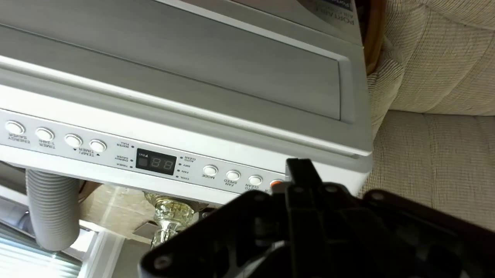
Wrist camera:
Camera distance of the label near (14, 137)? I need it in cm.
27.4
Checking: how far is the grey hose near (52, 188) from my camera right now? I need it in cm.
78.6
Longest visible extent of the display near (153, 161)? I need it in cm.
4.0
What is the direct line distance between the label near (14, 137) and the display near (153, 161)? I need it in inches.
5.1
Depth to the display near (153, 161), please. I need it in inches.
11.8
